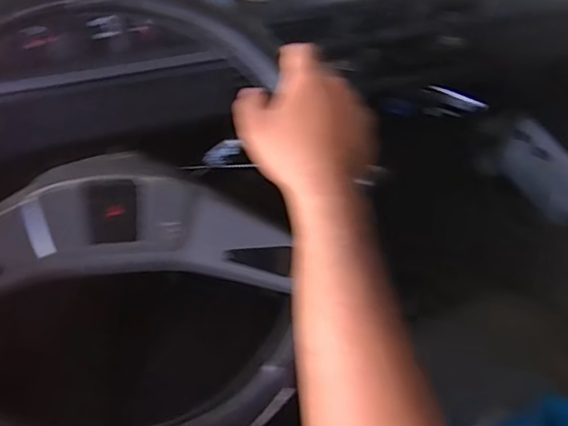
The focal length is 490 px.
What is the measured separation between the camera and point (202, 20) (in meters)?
0.42

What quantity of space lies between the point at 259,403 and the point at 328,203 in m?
0.17

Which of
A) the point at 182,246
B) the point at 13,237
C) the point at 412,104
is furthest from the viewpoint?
the point at 412,104

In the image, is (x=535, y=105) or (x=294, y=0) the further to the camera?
(x=535, y=105)

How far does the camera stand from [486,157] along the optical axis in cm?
163.2

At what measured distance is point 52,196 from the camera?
14.84 inches

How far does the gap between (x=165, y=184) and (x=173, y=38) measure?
0.28 m

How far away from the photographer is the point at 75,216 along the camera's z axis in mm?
383

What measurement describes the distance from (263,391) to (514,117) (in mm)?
1387

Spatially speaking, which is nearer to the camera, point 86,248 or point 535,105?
point 86,248

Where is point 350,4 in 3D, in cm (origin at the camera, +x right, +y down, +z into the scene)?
(7.8, -26.0, 62.2)

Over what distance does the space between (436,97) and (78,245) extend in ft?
3.04

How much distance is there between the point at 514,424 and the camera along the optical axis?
1.881 feet

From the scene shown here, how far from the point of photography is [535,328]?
2.523 feet

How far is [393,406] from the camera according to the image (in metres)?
0.35

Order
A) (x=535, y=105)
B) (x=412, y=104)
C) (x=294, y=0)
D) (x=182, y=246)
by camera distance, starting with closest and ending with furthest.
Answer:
(x=182, y=246) → (x=294, y=0) → (x=412, y=104) → (x=535, y=105)

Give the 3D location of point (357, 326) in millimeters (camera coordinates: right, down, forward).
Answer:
(47, 78, 369)

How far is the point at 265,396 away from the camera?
40.8 cm

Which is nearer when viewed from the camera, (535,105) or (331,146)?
(331,146)

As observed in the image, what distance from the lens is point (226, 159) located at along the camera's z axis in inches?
19.77

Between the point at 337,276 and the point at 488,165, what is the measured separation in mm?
1389

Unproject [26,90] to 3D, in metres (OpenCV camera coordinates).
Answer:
(-0.285, -0.136, 0.494)

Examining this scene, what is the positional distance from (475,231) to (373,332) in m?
1.42
